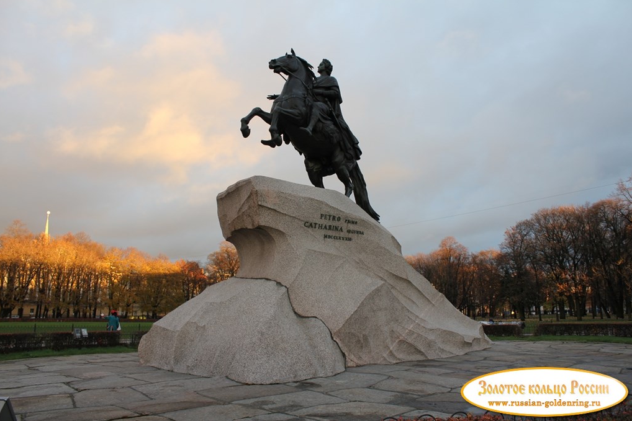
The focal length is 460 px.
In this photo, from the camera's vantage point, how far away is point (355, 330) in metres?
7.83

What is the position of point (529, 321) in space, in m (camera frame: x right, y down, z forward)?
(22.13, 11.50, 47.45)

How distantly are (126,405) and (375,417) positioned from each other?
8.39ft

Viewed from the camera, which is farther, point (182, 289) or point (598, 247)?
point (182, 289)

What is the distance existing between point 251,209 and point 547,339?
447 inches

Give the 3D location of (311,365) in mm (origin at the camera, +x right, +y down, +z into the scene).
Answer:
(-58, 2218, 6550)

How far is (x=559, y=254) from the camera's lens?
40347mm

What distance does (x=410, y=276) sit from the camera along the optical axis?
9614mm

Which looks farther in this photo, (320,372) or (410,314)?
(410,314)

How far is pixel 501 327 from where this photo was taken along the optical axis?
701 inches

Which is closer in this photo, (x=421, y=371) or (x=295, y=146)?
(x=421, y=371)

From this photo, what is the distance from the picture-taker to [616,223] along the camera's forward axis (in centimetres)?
3657

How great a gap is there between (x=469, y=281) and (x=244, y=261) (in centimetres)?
4840

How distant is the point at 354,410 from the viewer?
14.5ft

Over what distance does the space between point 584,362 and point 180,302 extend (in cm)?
5036

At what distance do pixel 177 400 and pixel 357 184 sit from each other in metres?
8.22

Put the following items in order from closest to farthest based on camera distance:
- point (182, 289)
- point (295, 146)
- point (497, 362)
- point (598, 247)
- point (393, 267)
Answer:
point (497, 362)
point (393, 267)
point (295, 146)
point (598, 247)
point (182, 289)

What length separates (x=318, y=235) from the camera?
8.66 m

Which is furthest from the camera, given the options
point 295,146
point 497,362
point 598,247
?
point 598,247

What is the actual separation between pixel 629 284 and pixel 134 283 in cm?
4738

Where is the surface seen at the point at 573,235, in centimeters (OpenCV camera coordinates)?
(2191, 211, 3894)

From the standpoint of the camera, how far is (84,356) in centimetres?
1017

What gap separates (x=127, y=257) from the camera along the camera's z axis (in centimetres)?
5560
